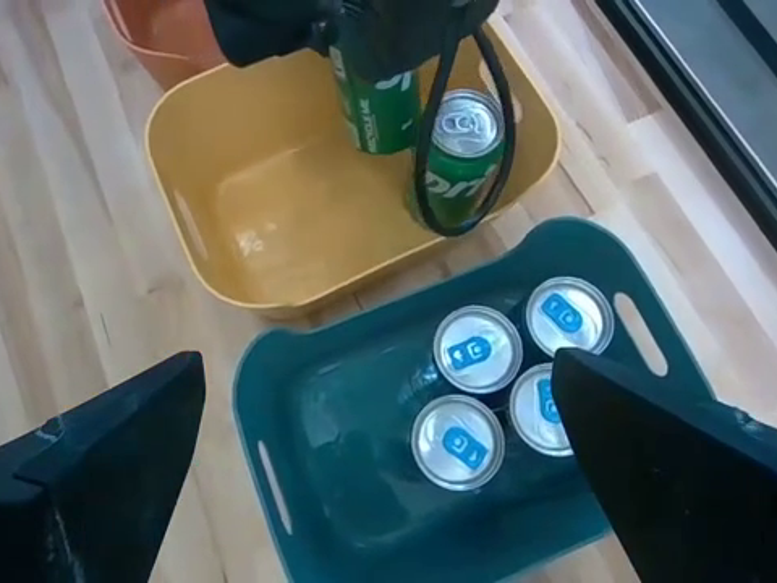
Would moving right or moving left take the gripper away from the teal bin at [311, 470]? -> right
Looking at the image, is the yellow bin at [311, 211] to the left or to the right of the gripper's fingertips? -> left
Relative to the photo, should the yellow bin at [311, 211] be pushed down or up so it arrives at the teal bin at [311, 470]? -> down
